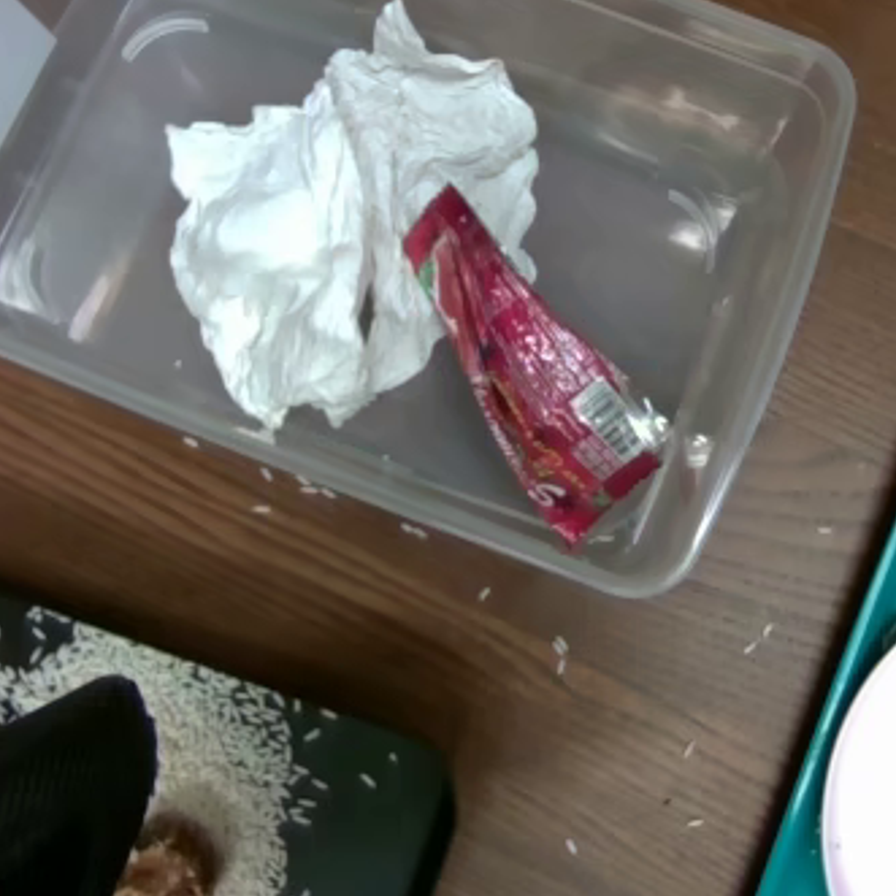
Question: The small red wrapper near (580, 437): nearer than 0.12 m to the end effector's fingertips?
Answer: No

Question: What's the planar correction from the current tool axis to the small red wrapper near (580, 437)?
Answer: Right by 0.002 m, down by 0.086 m

